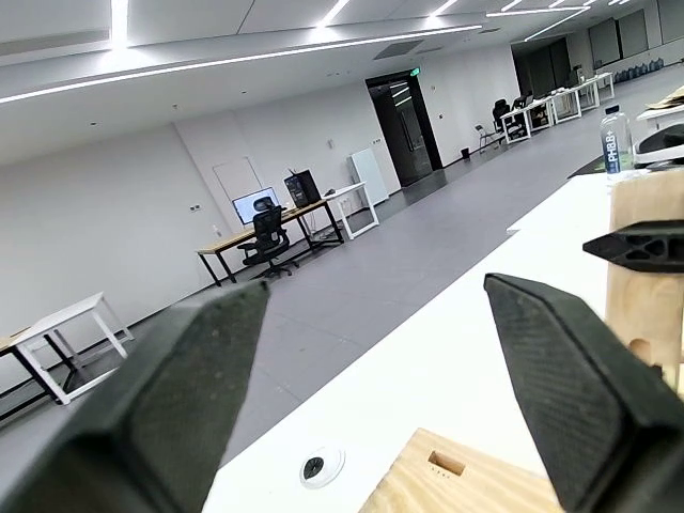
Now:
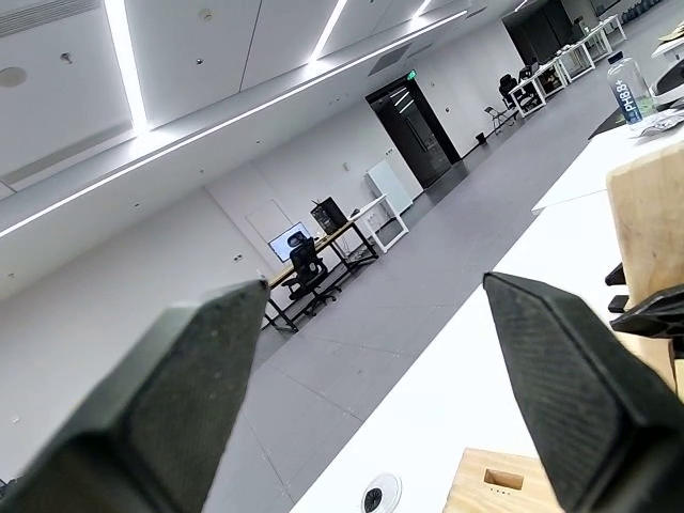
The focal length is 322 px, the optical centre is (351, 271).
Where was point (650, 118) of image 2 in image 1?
[626, 172]
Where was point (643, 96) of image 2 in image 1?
[626, 152]
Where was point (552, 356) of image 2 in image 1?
on the gripper
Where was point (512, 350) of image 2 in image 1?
on the gripper
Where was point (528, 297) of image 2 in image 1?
on the gripper
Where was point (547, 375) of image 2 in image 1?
on the gripper
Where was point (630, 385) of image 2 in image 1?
on the gripper
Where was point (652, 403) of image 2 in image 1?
on the gripper
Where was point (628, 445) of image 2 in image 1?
on the gripper
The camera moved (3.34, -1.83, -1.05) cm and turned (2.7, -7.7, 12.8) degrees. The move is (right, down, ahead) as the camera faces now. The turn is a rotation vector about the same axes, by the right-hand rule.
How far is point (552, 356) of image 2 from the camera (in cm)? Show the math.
In image 1: it moves with the camera, so can't triangulate
Depth ≈ 6.4 cm
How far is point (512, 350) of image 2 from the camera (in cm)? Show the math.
In image 1: it moves with the camera, so can't triangulate
Depth ≈ 8.3 cm
